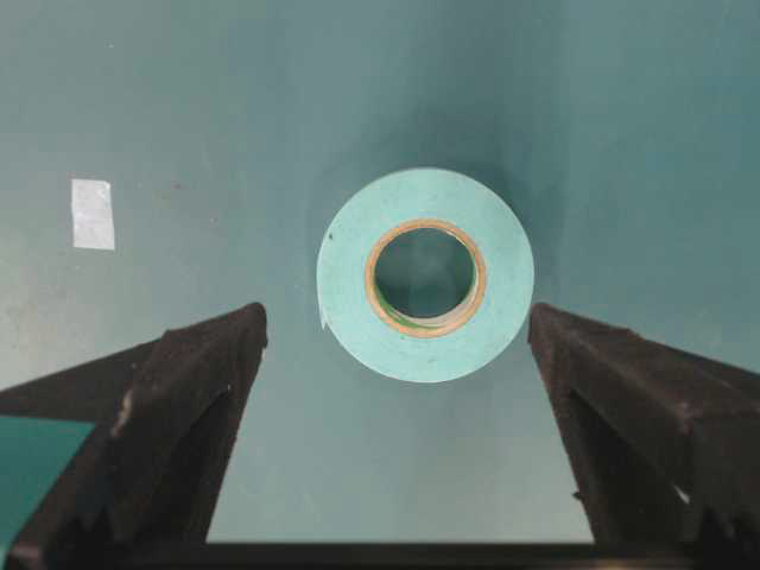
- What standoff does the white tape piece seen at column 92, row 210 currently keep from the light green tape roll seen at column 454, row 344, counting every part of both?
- Roughly 5.5cm
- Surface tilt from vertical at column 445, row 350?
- Roughly 88°
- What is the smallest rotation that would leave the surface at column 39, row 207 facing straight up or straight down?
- Roughly 0°
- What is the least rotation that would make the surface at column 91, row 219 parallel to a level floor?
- Roughly 0°
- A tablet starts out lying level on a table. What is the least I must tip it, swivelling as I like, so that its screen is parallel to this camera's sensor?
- Roughly 12°
